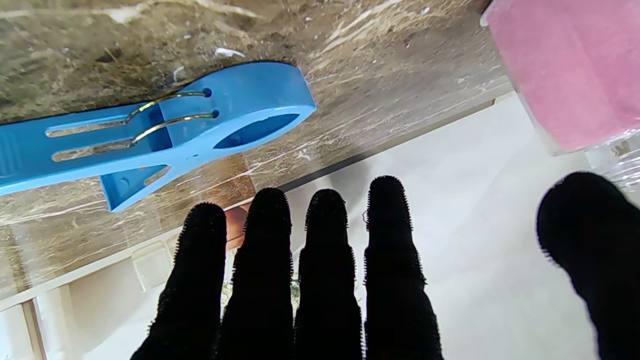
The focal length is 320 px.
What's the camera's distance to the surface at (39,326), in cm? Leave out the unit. 60.6
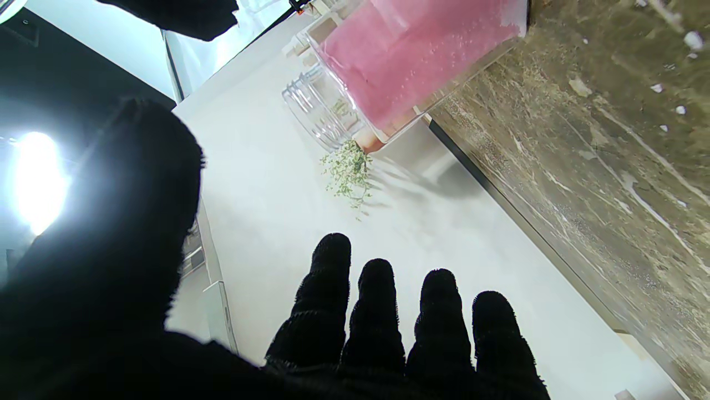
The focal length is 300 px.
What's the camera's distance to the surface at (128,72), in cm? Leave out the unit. 302.5
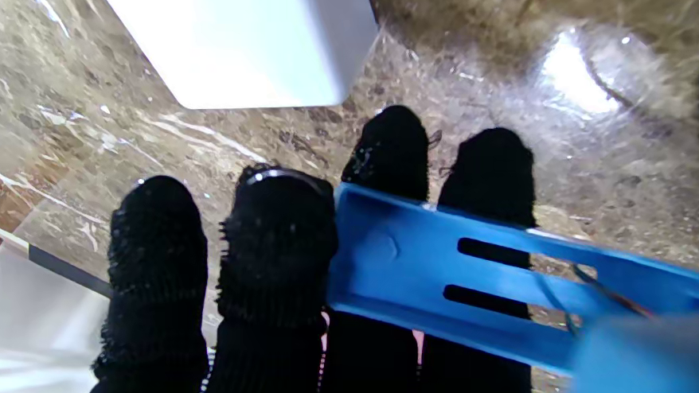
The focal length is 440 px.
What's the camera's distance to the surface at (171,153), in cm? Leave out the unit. 21.7
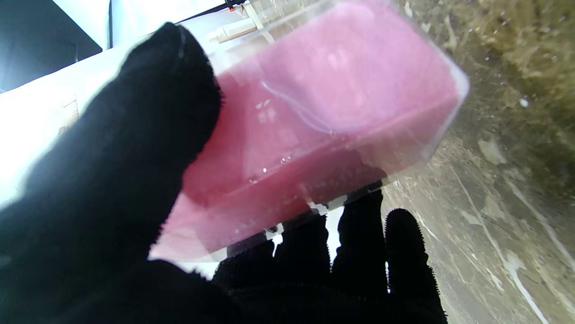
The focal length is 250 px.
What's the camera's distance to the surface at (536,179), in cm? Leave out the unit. 9.8
